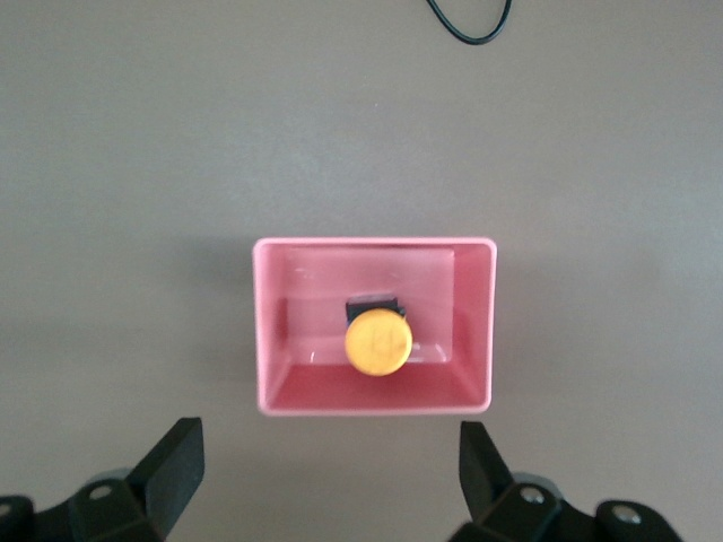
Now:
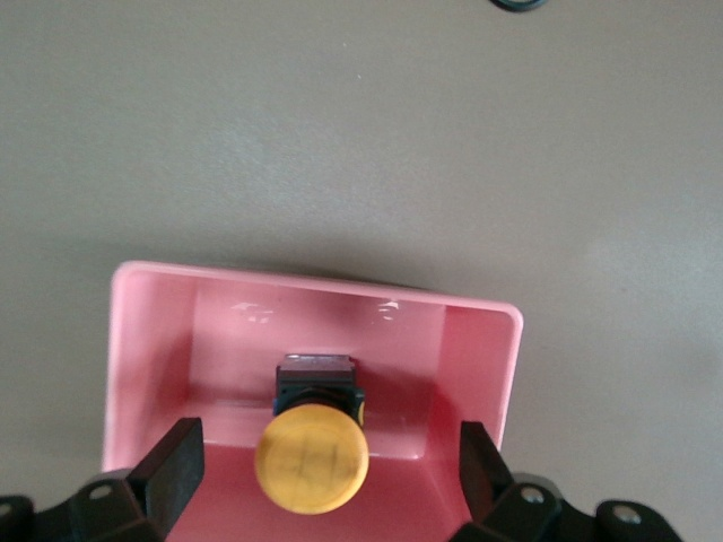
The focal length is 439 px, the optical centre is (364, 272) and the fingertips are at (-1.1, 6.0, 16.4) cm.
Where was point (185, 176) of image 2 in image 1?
[270, 187]
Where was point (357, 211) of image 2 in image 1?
[385, 195]
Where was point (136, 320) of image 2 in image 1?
[266, 276]
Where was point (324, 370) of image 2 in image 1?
[376, 301]
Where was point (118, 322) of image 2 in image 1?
[258, 276]
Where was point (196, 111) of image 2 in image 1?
[271, 143]
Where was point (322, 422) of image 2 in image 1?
[382, 317]
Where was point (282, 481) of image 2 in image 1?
[363, 355]
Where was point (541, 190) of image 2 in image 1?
[511, 165]
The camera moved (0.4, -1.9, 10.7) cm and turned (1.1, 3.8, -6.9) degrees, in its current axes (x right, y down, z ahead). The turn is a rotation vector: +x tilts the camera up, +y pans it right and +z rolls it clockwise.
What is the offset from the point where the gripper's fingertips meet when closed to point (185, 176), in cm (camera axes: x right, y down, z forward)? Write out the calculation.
Same point in image 1: (270, 187)
Lens distortion: small
Without the rotation = (270, 187) rotated by (-1.1, -3.8, 6.9) degrees = (250, 182)
Parallax in x = 250 − 185 = 65 px
Pixels from centre = 250 − 364 = -114 px
Depth = (focal length × move right − pixels from centre × move ahead) ÷ parallax = (439 × 0.4 − (-114) × 10.7) ÷ 65 = (175.6 − (-1219.8)) ÷ 65 = 1395.4 ÷ 65 = 21.5 cm
Right of the camera = (x − centre x) × depth ÷ focal length = (185 − 364) × 21.5 ÷ 439 = -8.8 cm
Down from the camera = (y − centre y) × depth ÷ focal length = (176 − 272) × 21.5 ÷ 439 = -4.7 cm
From the fingertips = (right, down, depth) − fingertips = (-8.8, -4.7, 21.5) − (-1.1, 6.0, 16.4) = (-7.7, -10.7, 5.1) cm
Would the fingertips close on that exact spot? no
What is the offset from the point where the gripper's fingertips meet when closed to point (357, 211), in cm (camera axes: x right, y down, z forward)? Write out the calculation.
Same point in image 1: (385, 195)
Lens distortion: small
Without the rotation = (385, 195) rotated by (-1.1, -3.8, 6.9) degrees = (364, 205)
Parallax in x = 364 − 357 = 7 px, too small to triangulate
Estimated depth ≈ 22.1 cm
Right of the camera = (x − centre x) × depth ÷ focal length = (357 − 364) × 22.1 ÷ 439 = -0.4 cm
Down from the camera = (y − centre y) × depth ÷ focal length = (211 − 272) × 22.1 ÷ 439 = -3.1 cm
From the fingertips = (right, down, depth) − fingertips = (-0.4, -3.1, 22.1) − (-1.1, 6.0, 16.4) = (0.7, -9.1, 5.7) cm
Would the fingertips close on that exact spot? no
